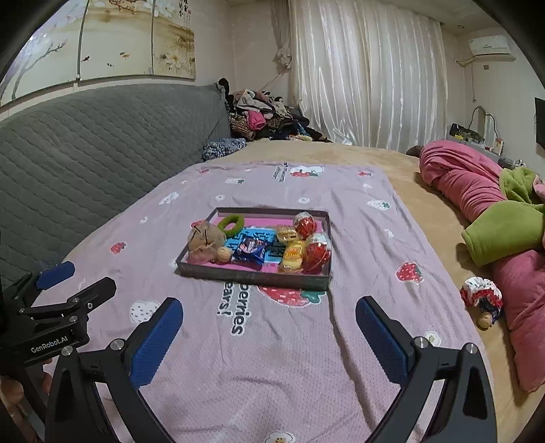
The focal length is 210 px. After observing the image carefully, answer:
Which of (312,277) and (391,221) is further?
(391,221)

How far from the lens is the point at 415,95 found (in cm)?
173.7

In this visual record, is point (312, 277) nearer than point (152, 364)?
No

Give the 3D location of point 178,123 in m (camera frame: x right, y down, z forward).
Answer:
(-0.560, -0.697, 1.039)

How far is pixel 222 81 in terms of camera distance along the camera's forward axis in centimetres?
166.9

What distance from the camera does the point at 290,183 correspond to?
0.740 meters

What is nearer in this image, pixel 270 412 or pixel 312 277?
pixel 270 412

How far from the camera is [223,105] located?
1547mm

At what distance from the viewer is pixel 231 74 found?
201.3cm

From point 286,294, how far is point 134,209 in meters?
0.642

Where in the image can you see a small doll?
[482, 300]

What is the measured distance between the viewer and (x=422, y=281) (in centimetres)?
32.5

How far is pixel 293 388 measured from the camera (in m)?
0.207

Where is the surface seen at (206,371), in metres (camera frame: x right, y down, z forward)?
(-0.086, 0.177, 0.227)

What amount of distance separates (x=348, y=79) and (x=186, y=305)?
2738 mm

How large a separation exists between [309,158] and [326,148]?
0.337m

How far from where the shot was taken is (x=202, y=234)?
0.428m

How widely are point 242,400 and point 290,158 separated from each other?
111.4cm
